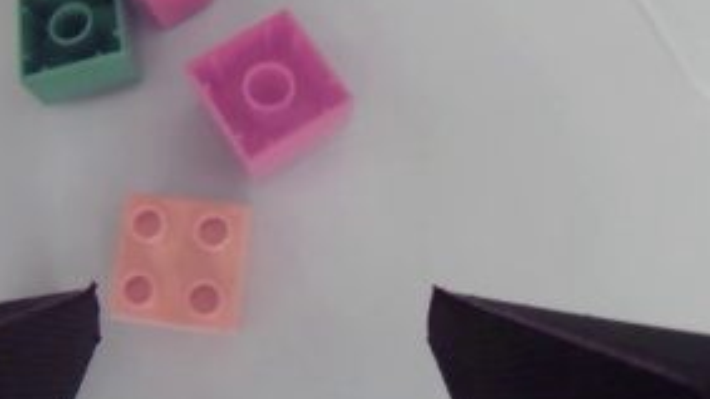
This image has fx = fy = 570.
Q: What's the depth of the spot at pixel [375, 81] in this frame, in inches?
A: The depth is 6.5in.
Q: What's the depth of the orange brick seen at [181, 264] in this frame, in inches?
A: The depth is 5.2in.
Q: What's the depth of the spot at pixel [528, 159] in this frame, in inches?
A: The depth is 6.5in.
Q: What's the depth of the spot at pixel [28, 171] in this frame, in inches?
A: The depth is 5.9in.
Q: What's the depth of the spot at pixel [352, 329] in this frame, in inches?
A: The depth is 5.9in.
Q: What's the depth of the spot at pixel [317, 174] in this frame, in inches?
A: The depth is 6.2in.
